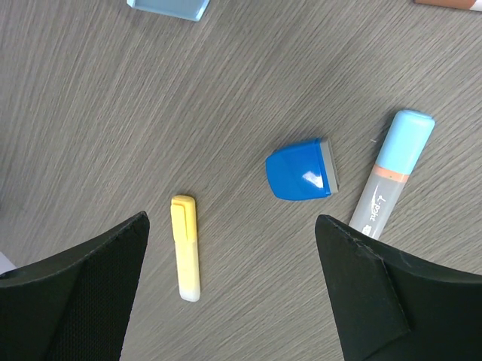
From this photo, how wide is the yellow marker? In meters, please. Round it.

0.02

